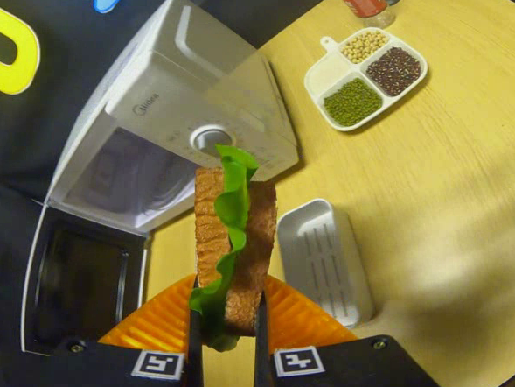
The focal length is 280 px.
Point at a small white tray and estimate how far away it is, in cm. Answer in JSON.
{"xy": [332, 73], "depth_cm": 36.6}
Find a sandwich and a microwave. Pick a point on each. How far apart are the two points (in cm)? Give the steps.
Sandwich: at (235, 200), depth ≈ 11.1 cm
Microwave: at (184, 97), depth ≈ 26.1 cm
Difference across the image ≈ 9.4 cm
Depth difference = 26.1 - 11.1 = 15.0 cm
Distance = sqrt(difference across the image^2 + depth difference^2) = sqrt(9.4^2 + 15.0^2) = 17.7 cm
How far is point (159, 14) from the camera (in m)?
0.36
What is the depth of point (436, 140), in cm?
22.9
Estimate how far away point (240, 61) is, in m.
0.39
